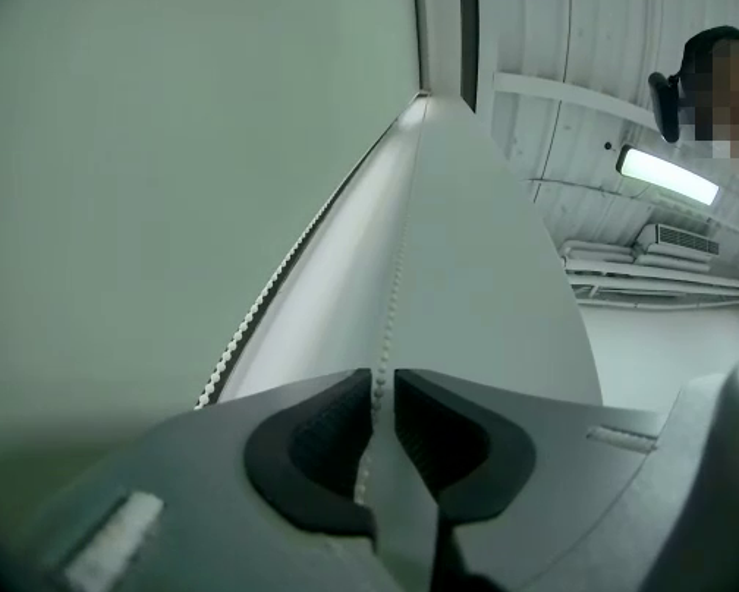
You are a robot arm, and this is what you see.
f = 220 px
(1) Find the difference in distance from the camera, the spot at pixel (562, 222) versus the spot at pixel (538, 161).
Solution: 269mm
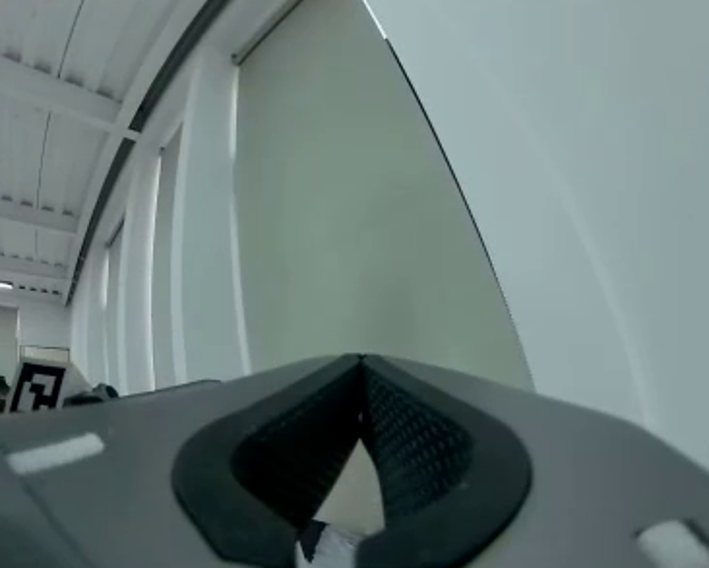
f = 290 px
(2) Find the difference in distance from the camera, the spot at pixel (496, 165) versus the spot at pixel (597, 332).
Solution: 57mm
